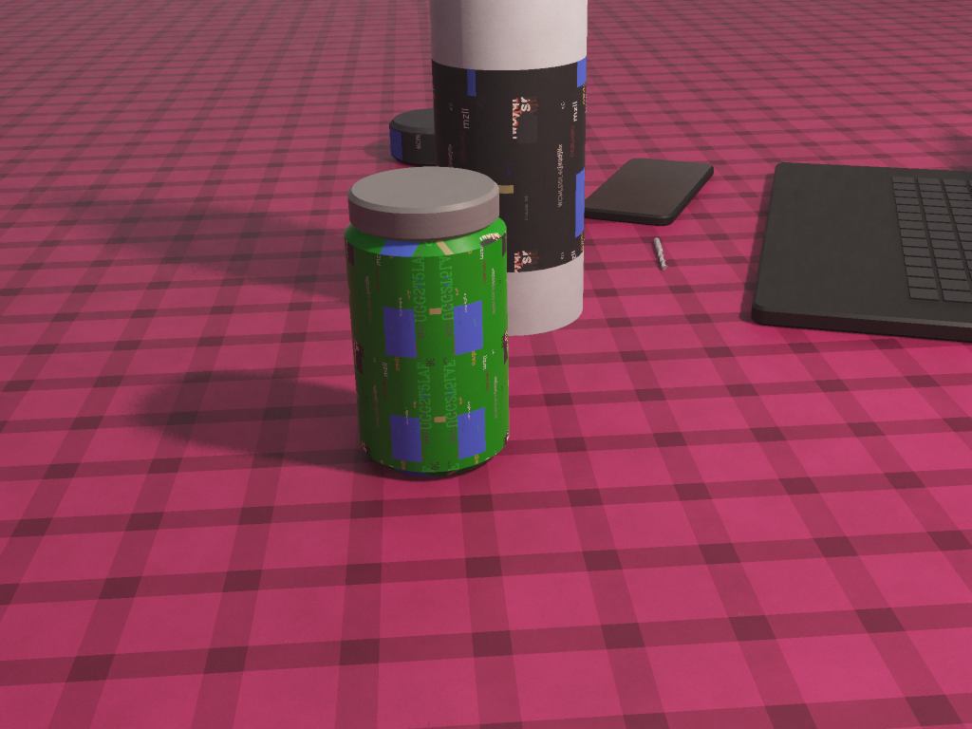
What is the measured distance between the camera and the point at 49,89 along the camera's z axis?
1.363 m

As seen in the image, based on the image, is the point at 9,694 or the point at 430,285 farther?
the point at 430,285

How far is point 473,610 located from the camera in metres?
0.446

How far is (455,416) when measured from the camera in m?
0.520

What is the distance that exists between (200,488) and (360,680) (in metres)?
0.160

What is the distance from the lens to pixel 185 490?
532mm

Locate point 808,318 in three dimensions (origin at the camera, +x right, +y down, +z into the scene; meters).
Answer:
(0.189, -0.027, 0.678)

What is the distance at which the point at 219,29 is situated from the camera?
1.737 meters

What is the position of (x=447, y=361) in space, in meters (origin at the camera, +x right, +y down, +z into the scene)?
(-0.017, -0.001, 0.508)

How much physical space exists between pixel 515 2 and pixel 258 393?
0.247 m

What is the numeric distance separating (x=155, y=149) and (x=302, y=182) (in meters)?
0.200

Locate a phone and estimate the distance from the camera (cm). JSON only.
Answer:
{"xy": [647, 192], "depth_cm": 91.0}

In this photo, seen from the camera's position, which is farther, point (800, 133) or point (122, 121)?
point (122, 121)

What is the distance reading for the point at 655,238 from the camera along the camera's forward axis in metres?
0.822

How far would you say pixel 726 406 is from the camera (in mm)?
596

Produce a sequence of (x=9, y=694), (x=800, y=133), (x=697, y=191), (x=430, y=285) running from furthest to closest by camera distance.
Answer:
(x=800, y=133), (x=697, y=191), (x=430, y=285), (x=9, y=694)

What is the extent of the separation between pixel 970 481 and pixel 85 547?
39.2 centimetres

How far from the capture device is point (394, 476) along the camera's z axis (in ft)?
1.771
